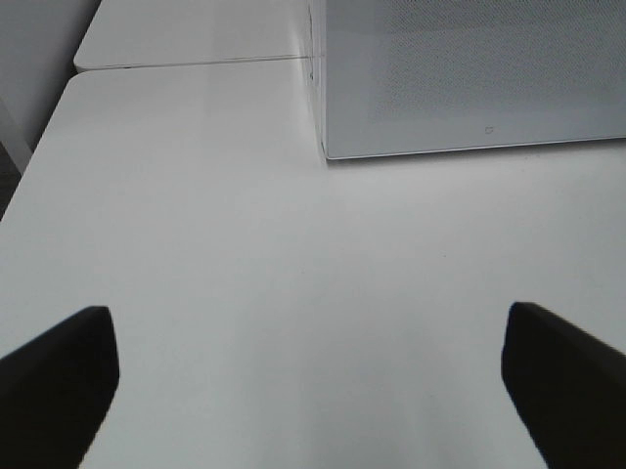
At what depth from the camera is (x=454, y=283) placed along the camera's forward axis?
1.402ft

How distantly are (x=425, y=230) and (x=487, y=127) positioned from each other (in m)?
0.136

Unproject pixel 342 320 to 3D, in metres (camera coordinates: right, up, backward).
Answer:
(0.027, -0.091, -0.408)

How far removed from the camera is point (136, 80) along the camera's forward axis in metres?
0.682

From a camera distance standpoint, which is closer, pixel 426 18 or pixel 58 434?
pixel 58 434

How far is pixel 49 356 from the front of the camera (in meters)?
0.092

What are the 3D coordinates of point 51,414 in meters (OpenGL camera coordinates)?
(-0.049, -0.038, -0.092)

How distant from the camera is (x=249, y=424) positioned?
35.5 cm

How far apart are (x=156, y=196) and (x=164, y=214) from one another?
0.100 ft

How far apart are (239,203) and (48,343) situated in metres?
0.415

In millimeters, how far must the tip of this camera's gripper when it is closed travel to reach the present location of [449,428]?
274

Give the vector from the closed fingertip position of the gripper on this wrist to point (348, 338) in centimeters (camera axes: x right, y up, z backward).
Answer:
(3.1, -7.1, -27.7)

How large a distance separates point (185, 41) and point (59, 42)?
7.01 inches

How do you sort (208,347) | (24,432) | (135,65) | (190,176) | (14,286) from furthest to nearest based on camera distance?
(135,65), (190,176), (14,286), (208,347), (24,432)

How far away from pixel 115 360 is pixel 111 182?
0.461 metres

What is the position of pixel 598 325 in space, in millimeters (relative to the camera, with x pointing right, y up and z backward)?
(232, -91, -393)

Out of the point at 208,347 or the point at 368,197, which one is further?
the point at 368,197

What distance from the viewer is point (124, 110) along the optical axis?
0.634 metres

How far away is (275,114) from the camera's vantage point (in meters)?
0.611

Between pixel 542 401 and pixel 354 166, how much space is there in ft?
1.447

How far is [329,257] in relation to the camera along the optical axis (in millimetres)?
455

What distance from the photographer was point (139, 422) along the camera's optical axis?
361 millimetres

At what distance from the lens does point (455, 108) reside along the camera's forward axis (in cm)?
49.0

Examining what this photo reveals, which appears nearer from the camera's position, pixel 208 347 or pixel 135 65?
pixel 208 347

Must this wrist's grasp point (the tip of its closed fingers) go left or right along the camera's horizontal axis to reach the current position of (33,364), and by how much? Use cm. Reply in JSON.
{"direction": "left", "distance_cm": 5.0}

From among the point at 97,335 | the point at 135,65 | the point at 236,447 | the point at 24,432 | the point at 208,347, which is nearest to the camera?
the point at 24,432

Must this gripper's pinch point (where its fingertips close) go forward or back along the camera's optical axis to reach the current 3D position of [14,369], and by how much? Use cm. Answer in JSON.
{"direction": "back", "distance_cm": 3.4}
